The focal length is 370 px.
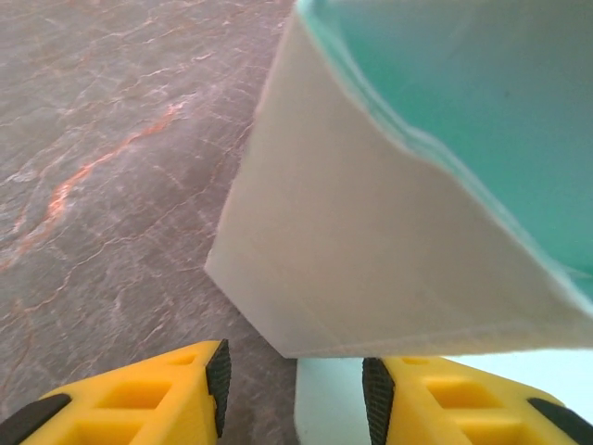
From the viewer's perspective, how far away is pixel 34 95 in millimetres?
210

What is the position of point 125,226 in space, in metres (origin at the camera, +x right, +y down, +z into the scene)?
(-0.072, 0.001, 0.158)

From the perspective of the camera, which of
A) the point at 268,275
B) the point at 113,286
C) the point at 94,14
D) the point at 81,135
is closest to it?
the point at 268,275

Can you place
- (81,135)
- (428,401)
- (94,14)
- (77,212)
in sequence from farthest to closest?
(94,14)
(81,135)
(77,212)
(428,401)

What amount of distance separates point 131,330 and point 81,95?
15.2 cm

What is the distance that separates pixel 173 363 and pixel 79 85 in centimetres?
20.5

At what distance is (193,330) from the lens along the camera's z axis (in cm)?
13.2

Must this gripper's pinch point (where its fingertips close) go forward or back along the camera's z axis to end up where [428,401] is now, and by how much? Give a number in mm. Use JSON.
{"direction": "back", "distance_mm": 32}

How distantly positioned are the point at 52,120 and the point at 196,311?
14.5 centimetres

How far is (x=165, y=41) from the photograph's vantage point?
24.2cm

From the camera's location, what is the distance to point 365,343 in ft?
0.242

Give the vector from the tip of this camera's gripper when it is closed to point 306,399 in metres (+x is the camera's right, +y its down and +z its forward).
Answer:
(0.003, 0.023, 0.025)

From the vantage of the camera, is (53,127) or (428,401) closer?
(428,401)

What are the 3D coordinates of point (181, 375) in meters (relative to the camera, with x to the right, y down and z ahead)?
(-0.022, 0.030, 0.071)

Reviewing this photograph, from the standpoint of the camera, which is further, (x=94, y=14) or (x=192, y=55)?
(x=94, y=14)

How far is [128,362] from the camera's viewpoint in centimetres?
12.6

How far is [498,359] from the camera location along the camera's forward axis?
0.412 ft

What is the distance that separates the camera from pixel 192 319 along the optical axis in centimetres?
13.4

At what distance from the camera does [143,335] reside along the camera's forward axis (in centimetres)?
13.1

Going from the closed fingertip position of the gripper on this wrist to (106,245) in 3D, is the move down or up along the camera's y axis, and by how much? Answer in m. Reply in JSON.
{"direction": "up", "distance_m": 0.026}

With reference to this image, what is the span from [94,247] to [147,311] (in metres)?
0.040

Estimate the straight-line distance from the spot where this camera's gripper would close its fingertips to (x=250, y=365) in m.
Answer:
0.038

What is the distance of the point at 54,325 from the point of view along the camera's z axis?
0.133m

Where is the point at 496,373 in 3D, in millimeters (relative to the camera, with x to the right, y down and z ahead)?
(70, 51, 123)

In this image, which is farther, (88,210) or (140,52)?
(140,52)

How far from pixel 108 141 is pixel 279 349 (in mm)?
141
